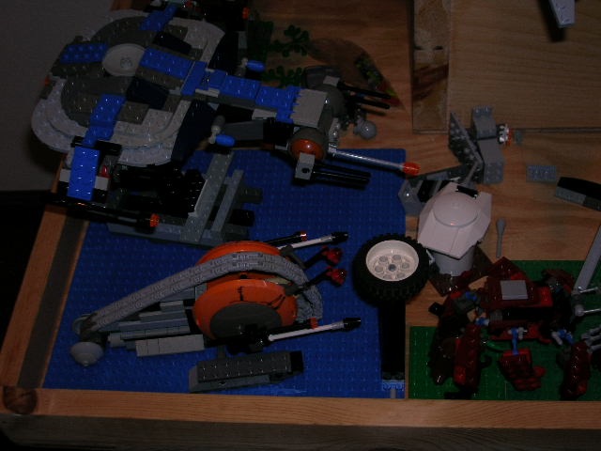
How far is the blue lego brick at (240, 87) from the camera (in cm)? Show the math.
Edge pixels: (221, 84), (258, 92)
True span ~ 2.4 cm
Apparent span = sqrt((258 - 221)**2 + (92 - 84)**2) = 38 px
Focal length ~ 870 px
Depth = focal length * true span / apparent span = 870 * 2.4 / 38 = 54.9 cm
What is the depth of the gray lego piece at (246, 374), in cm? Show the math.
Edge pixels: (188, 378), (303, 363)
True span ~ 8.0 cm
Apparent span = sqrt((303 - 188)**2 + (378 - 363)**2) = 116 px
Depth = focal length * true span / apparent span = 870 * 8.0 / 116 = 60.0 cm
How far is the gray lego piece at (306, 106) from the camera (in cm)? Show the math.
Edge pixels: (315, 89), (302, 126)
True span ~ 2.5 cm
Apparent span = sqrt((315 - 302)**2 + (126 - 89)**2) = 39 px
Depth = focal length * true span / apparent span = 870 * 2.5 / 39 = 55.8 cm
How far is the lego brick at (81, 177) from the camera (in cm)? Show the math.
Edge pixels: (87, 147), (79, 199)
True span ~ 3.4 cm
Apparent span = sqrt((87 - 79)**2 + (199 - 147)**2) = 53 px
Depth = focal length * true span / apparent span = 870 * 3.4 / 53 = 55.8 cm
